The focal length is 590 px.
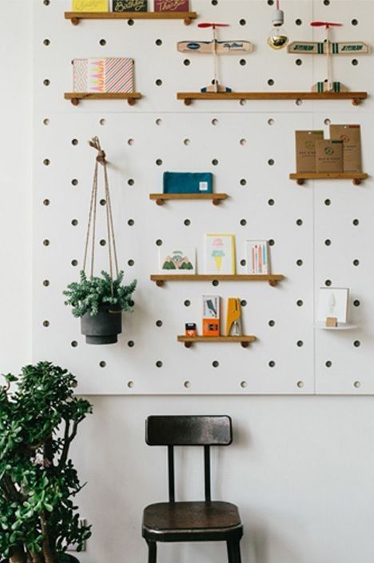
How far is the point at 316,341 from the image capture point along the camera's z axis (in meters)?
2.33

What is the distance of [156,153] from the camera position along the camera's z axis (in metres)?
2.33

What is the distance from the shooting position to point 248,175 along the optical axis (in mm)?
2334

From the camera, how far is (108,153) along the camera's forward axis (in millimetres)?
2328

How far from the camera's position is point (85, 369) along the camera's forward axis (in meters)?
2.33

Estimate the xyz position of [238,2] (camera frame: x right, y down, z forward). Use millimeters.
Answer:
(202, -1091, 2324)

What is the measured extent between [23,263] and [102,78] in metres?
0.79

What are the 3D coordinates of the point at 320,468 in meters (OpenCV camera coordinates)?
(0.53, 0.74, 2.36)

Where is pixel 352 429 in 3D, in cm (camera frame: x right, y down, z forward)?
(66, 59, 236)

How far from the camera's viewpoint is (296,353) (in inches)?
91.6

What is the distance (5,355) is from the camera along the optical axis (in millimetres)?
2383

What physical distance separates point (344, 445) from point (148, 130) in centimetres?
147

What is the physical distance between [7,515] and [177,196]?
1282 mm

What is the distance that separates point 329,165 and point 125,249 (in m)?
0.86

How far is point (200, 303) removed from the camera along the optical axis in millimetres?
2328

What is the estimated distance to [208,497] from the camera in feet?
7.49

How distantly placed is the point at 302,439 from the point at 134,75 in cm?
158

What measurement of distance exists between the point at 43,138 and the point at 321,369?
4.63ft
